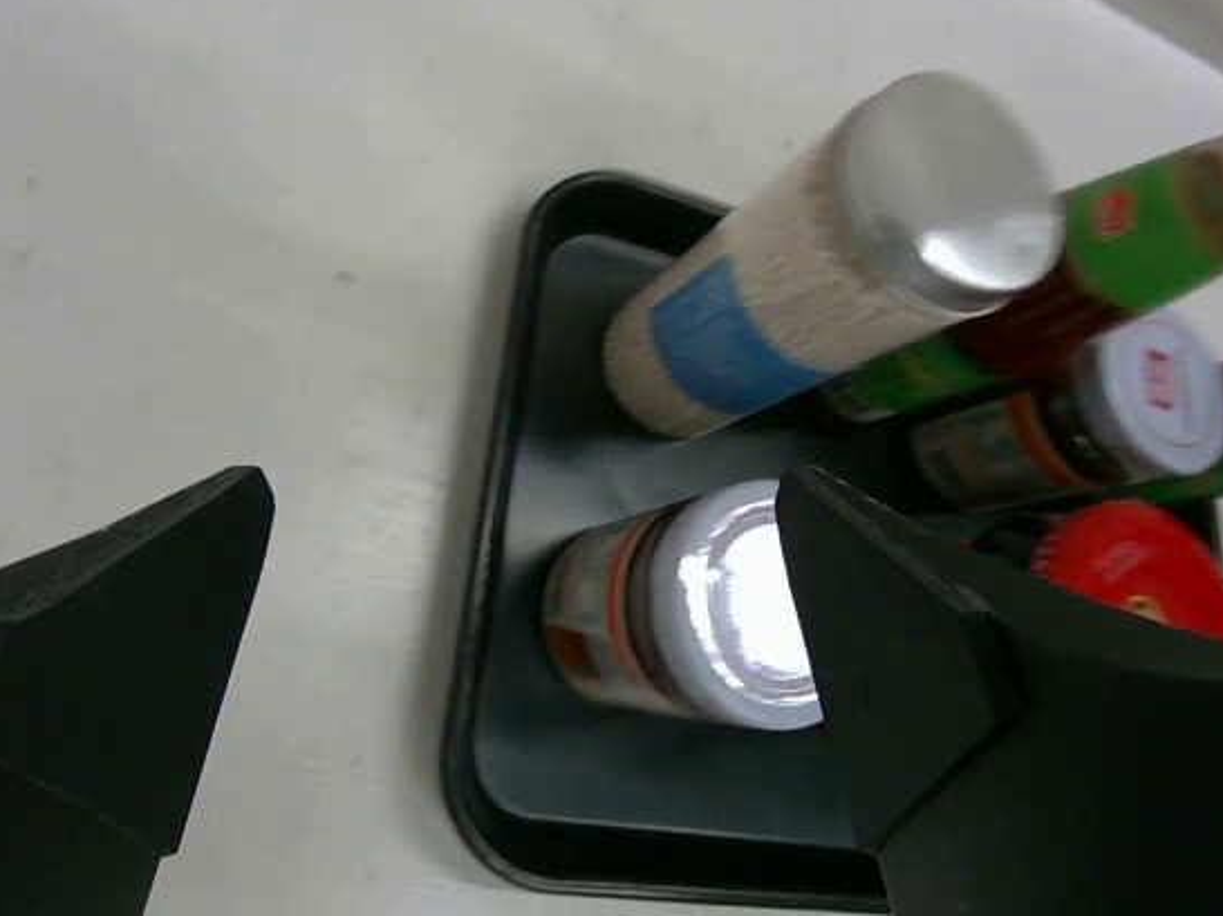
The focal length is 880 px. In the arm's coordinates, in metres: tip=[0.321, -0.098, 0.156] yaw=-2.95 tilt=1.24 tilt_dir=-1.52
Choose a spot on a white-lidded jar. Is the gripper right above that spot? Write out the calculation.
White-lidded jar: at (670, 619)
Where the gripper would land: (360, 581)
Error right in the picture: about 0.055 m
Error up in the picture: about -0.017 m
Picture right, in the arm's axes = (cos(yaw), sin(yaw)) = (cos(-2.95), sin(-2.95)) = (-0.982, -0.190)
Picture up, in the arm's axes = (-sin(yaw), cos(yaw)) = (0.190, -0.982)
Move = error right * picture right + error up * picture up = 0.055 * (-0.982, -0.190) + (-0.017) * (0.190, -0.982) = (-0.057, 0.006) m
New position = tip + move = (0.321, -0.098) + (-0.057, 0.006) = (0.264, -0.092) m
Length of the move = sqrt((-0.057)^2 + 0.006^2) = 0.057 m
Lined up (within 0.02 m)? 0.057 >= 0.02, so no
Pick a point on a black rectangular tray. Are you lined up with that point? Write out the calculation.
Black rectangular tray: at (576, 798)
Where the gripper would land: (360, 581)
Error right in the picture: about 0.074 m
Error up in the picture: about -0.066 m
Picture right, in the arm's axes = (cos(yaw), sin(yaw)) = (cos(-2.95), sin(-2.95)) = (-0.982, -0.190)
Picture up, in the arm's axes = (-sin(yaw), cos(yaw)) = (0.190, -0.982)
Move = error right * picture right + error up * picture up = 0.074 * (-0.982, -0.190) + (-0.066) * (0.190, -0.982) = (-0.085, 0.051) m
New position = tip + move = (0.321, -0.098) + (-0.085, 0.051) = (0.236, -0.047) m
Length of the move = sqrt((-0.085)^2 + 0.051^2) = 0.099 m
Lined up (within 0.02 m)? 0.099 >= 0.02, so no
